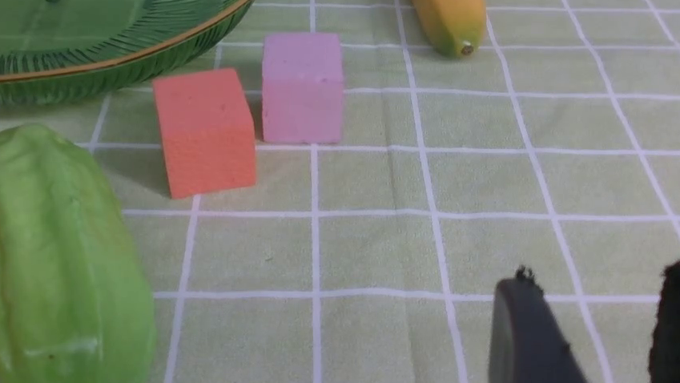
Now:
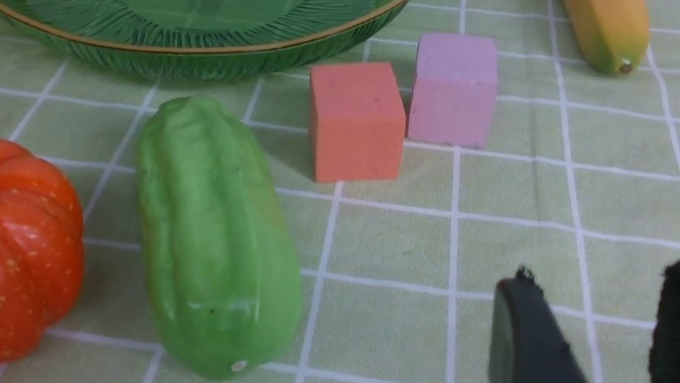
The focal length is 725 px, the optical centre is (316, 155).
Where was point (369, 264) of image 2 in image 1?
[231, 277]
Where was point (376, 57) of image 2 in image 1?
[228, 61]
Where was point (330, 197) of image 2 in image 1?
[187, 212]
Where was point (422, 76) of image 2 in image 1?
[269, 78]
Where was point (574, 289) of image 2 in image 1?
[433, 272]
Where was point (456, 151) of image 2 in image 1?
[313, 149]
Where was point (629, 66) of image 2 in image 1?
[470, 47]
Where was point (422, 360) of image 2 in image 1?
[289, 368]
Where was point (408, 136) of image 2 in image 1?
[264, 140]
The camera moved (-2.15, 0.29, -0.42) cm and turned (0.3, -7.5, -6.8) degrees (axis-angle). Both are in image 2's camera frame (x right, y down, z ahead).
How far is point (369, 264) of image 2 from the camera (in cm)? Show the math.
Same point in image 1: (231, 277)
Lens distortion: small
With the camera's turn undone = (231, 277) rotated by (-0.3, 7.5, 6.8) degrees = (312, 275)
Disparity in x = 312 - 369 = -57 px
Pixels from centre = 312 - 316 = -4 px
Depth = (focal length × move right - pixels from centre × move ahead) / disparity = (725 × (-2.15) - (-4) × (-0.42)) / (-57) = (-1558.75 - 1.68) / (-57) = -1560.43 / (-57) = 27.4 cm
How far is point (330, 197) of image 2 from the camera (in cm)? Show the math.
Same point in image 1: (187, 212)
Lens distortion: small
With the camera's turn undone = (187, 212) rotated by (-0.3, 7.5, 6.8) degrees = (277, 205)
Disparity in x = 277 - 330 = -53 px
Pixels from centre = 277 - 316 = -39 px
Depth = (focal length × move right - pixels from centre × move ahead) / disparity = (725 × (-2.15) - (-39) × (-0.42)) / (-53) = (-1558.75 - 16.38) / (-53) = -1575.13 / (-53) = 29.7 cm
